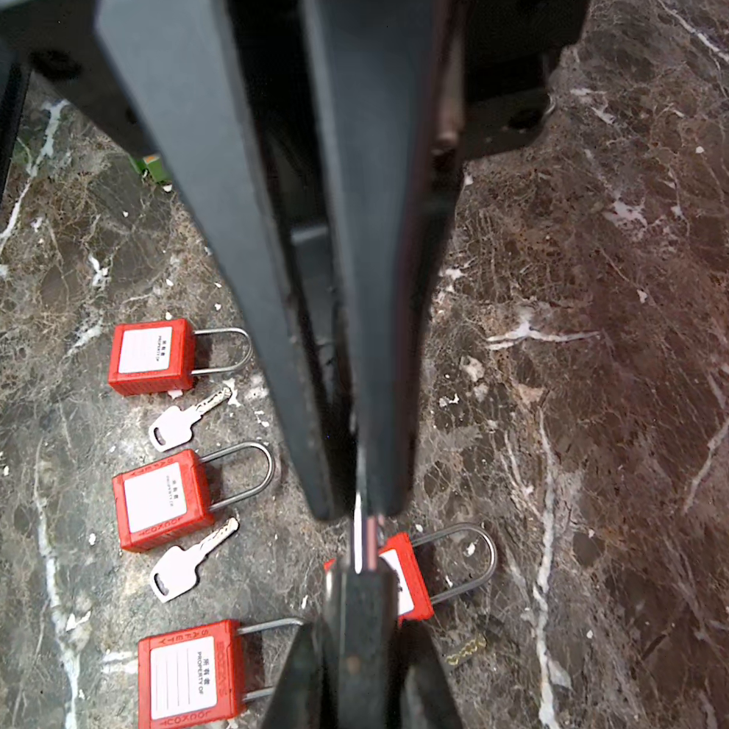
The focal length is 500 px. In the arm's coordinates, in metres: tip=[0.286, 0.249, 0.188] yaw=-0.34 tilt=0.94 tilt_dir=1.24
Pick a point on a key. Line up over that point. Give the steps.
Key: pixel (365, 544)
Where the gripper would land: (356, 640)
Offset right in the picture ≈ 0.004 m
Offset up in the picture ≈ 0.014 m
Picture right, in the arm's axes = (cos(yaw), sin(yaw)) = (cos(-0.34), sin(-0.34)) = (0.943, -0.333)
Picture up, in the arm's axes = (-sin(yaw), cos(yaw)) = (0.333, 0.943)
Move = offset right × picture right + offset up × picture up = 0.004 × (0.943, -0.333) + 0.014 × (0.333, 0.943) = (0.008, 0.012) m
Goal = tip + move = (0.286, 0.249) + (0.008, 0.012) = (0.294, 0.261) m
Length of the move = √(0.008² + 0.012²) = 0.014 m
Lined up before the move (within 0.02 m)? 0.014 < 0.02, so yes
